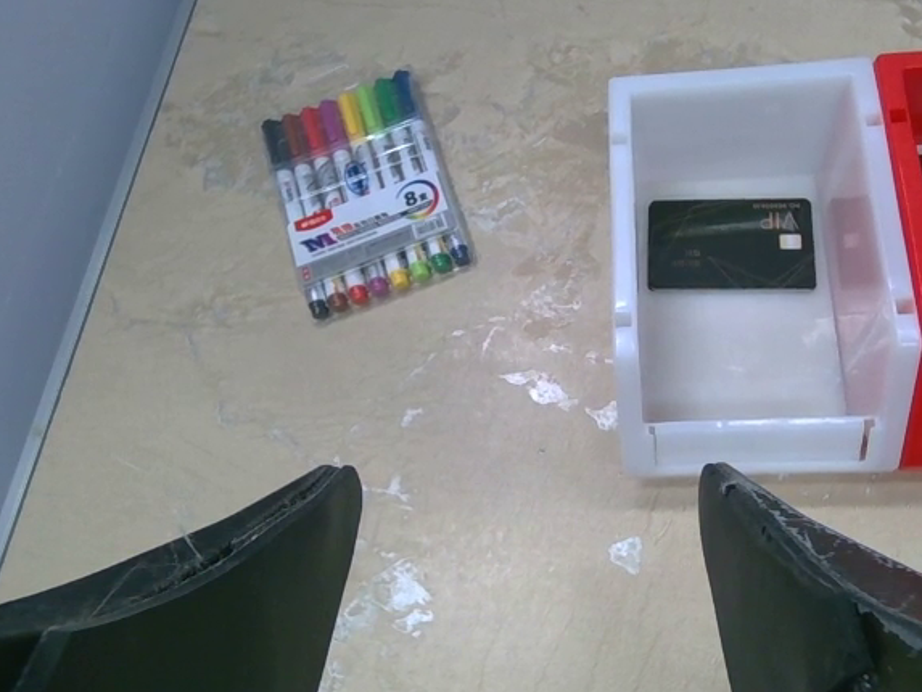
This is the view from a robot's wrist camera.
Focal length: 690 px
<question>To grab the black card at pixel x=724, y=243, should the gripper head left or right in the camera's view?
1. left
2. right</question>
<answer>2</answer>
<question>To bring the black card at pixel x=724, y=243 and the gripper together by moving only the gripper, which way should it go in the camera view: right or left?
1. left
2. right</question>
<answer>2</answer>
